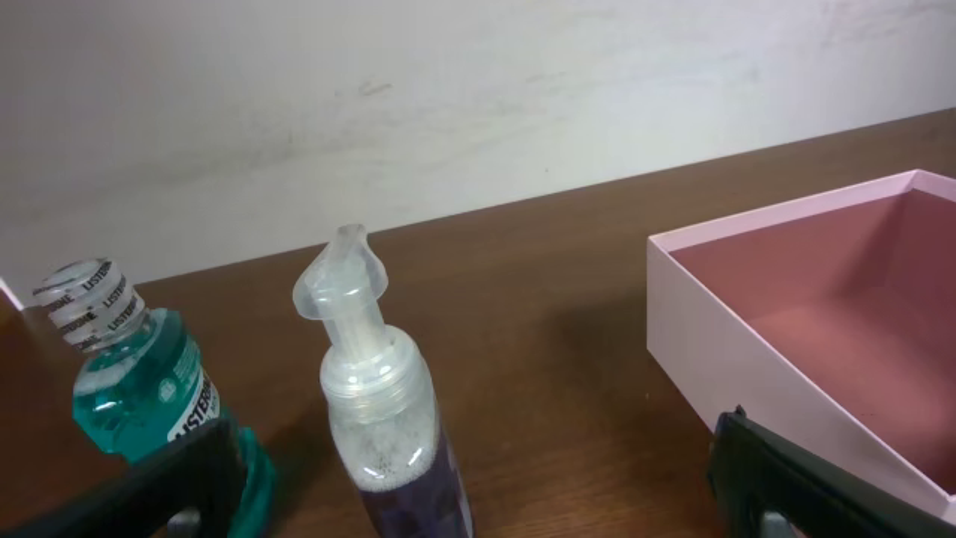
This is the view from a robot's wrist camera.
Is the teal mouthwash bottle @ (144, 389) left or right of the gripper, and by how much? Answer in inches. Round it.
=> 6 inches left.
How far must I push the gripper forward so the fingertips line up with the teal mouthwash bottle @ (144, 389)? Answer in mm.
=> 97 millimeters.
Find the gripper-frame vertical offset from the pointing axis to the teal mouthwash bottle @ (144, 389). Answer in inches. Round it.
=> 3 inches down.
